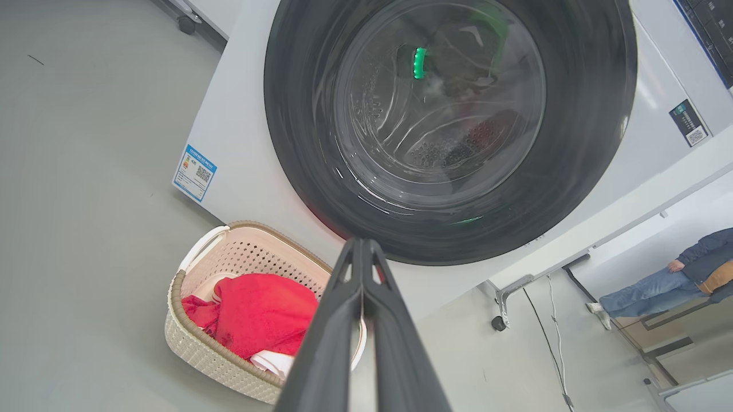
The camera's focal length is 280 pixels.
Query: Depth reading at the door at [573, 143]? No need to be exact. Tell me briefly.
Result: Estimated at 34 centimeters.
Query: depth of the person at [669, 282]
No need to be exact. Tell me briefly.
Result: Estimated at 227 centimeters.
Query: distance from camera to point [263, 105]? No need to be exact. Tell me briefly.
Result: Roughly 42 centimeters from the viewpoint.
